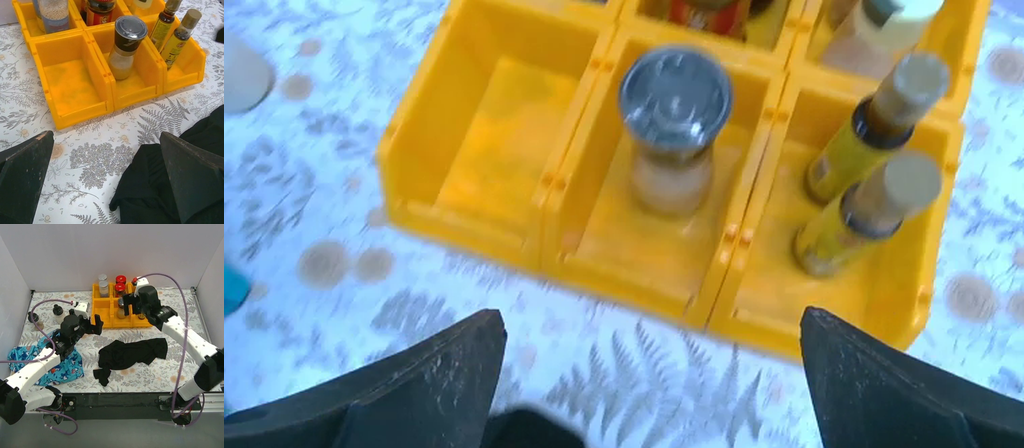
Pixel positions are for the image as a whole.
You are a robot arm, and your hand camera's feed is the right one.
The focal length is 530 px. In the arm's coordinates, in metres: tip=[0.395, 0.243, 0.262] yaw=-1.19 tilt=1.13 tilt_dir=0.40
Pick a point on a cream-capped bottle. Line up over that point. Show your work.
Cream-capped bottle: at (885, 13)
Where the gripper would land: (670, 366)
Offset right in the image ≈ 0.137 m
Offset up in the image ≈ 0.209 m
Image right, in the arm's axes = (cos(yaw), sin(yaw)) = (cos(-1.19), sin(-1.19)) = (0.372, -0.928)
Image up, in the arm's axes = (-sin(yaw), cos(yaw)) = (0.928, 0.372)
Move = offset right × image right + offset up × image up = 0.137 × (0.372, -0.928) + 0.209 × (0.928, 0.372) = (0.245, -0.049) m
New position = tip + move = (0.395, 0.243) + (0.245, -0.049) = (0.640, 0.194) m
Distance to move = √(0.245² + (-0.049)²) = 0.250 m
Lined up already (within 0.02 m)? 0.250 ≥ 0.02, so no
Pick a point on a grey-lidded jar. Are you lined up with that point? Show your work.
Grey-lidded jar: at (674, 120)
Where the gripper would land: (670, 366)
Offset right in the image ≈ 0.007 m
Offset up in the image ≈ 0.122 m
Image right, in the arm's axes = (cos(yaw), sin(yaw)) = (cos(-1.19), sin(-1.19)) = (0.372, -0.928)
Image up, in the arm's axes = (-sin(yaw), cos(yaw)) = (0.928, 0.372)
Move = offset right × image right + offset up × image up = 0.007 × (0.372, -0.928) + 0.122 × (0.928, 0.372) = (0.116, 0.039) m
New position = tip + move = (0.395, 0.243) + (0.116, 0.039) = (0.511, 0.282) m
Distance to move = √(0.116² + 0.039²) = 0.122 m
Lined up (within 0.02 m)? 0.122 ≥ 0.02, so no
